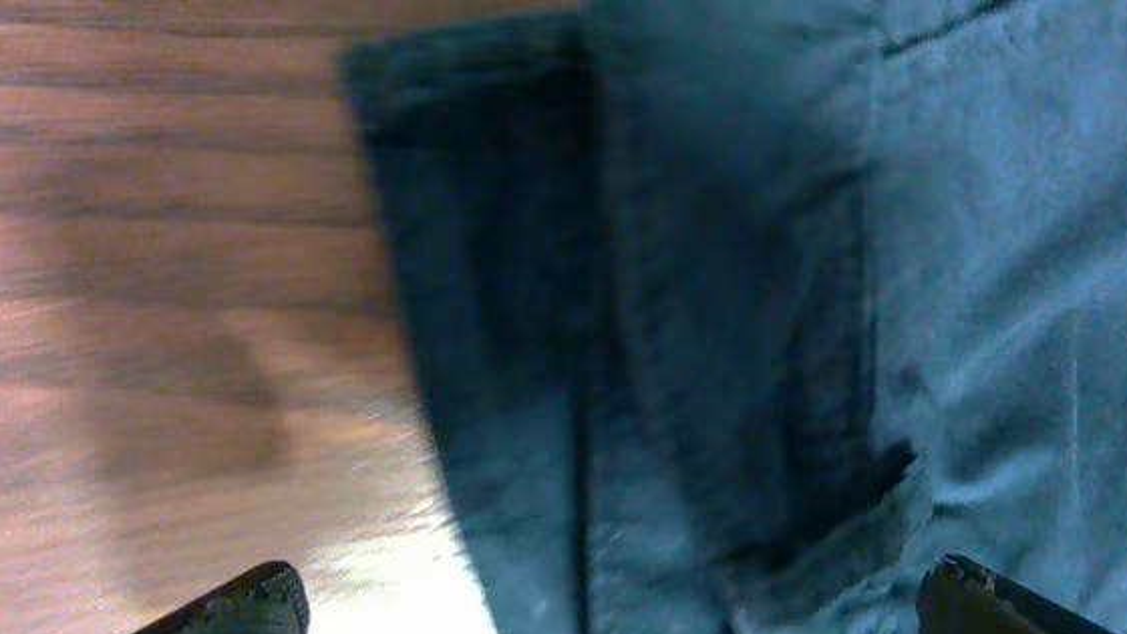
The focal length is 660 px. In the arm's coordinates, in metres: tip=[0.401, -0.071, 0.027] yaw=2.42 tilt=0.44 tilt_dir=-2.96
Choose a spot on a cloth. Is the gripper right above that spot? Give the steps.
Cloth: pixel (808, 238)
Where the gripper would land: (556, 507)
Gap right in the picture ≈ 0.053 m
Gap up in the picture ≈ 0.055 m
Picture right, in the arm's axes = (cos(yaw), sin(yaw)) = (cos(2.42), sin(2.42)) = (-0.751, 0.661)
Picture up, in the arm's axes = (-sin(yaw), cos(yaw)) = (-0.661, -0.751)
Move = gap right × picture right + gap up × picture up = 0.053 × (-0.751, 0.661) + 0.055 × (-0.661, -0.751) = (-0.076, -0.006) m
Target = tip + move = (0.401, -0.071) + (-0.076, -0.006) = (0.325, -0.077) m
Length of the move = √((-0.076)² + (-0.006)²) = 0.076 m
Lined up (within 0.02 m)? 0.076 ≥ 0.02, so no
